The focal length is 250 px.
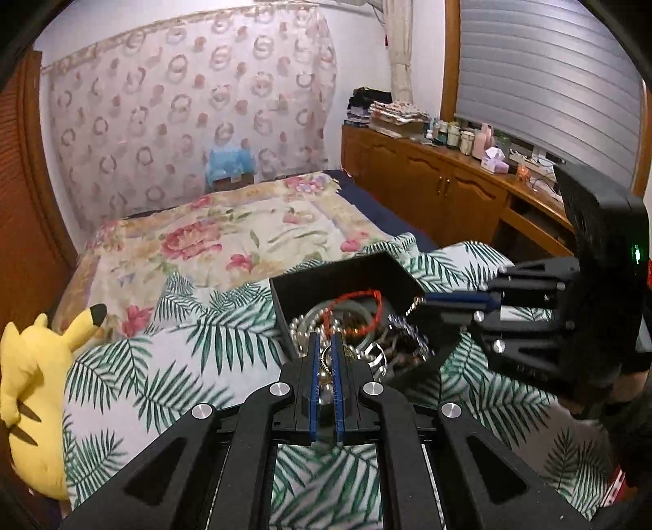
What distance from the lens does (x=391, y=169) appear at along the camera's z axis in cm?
161.2

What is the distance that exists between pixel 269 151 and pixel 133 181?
111.4 cm

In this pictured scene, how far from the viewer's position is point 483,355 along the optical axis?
22.7 centimetres

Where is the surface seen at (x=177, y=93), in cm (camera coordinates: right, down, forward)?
(-103.4, -128.2, 116.8)

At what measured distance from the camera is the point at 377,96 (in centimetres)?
160.2

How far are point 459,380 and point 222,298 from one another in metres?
0.572

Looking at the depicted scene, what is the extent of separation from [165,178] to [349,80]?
5.557ft

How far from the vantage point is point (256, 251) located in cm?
83.1

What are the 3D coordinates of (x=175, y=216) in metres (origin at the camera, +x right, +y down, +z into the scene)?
(-0.729, -0.294, 1.032)

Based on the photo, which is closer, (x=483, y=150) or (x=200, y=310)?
(x=200, y=310)

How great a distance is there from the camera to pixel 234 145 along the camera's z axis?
164.3 centimetres

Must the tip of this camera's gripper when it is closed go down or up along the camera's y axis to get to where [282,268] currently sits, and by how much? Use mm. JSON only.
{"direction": "up", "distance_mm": 64}

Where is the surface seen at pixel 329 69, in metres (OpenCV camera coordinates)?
(0.032, -1.682, 1.516)

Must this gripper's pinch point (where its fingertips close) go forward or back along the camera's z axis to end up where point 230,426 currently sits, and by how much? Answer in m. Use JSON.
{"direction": "back", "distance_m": 0.065}

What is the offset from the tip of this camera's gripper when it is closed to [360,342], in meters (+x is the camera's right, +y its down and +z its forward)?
(0.030, 0.021, 0.081)

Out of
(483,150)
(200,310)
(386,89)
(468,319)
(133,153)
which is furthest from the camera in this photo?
(386,89)

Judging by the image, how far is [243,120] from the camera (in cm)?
155.6

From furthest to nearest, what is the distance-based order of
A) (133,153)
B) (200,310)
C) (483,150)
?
1. (133,153)
2. (483,150)
3. (200,310)

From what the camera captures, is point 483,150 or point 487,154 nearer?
point 487,154

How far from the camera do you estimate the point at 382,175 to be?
67.67 inches

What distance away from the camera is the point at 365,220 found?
1017 millimetres

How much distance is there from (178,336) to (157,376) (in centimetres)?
5.3

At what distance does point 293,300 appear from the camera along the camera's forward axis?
0.800ft

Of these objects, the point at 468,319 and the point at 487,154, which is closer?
the point at 468,319

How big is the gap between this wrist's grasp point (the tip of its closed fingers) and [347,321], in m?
0.103

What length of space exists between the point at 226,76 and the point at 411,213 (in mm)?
1674

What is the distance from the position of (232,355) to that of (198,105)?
188.5 centimetres
